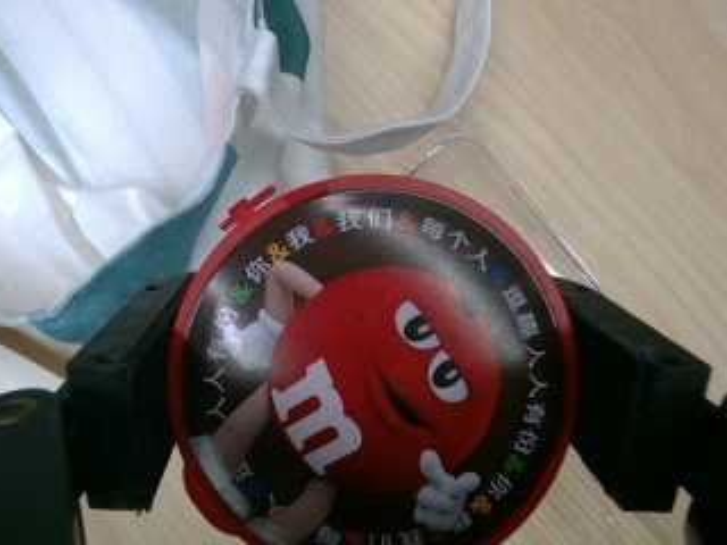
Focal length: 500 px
> Depth to the spot at x=485, y=169, please.
Its depth is about 28 cm.
> Depth-wise, which is further back, the spot at x=423, y=344 or the spot at x=687, y=332?
The spot at x=687, y=332 is the more distant one.
> the depth at the spot at x=607, y=332?
It's roughly 8 cm from the lens.
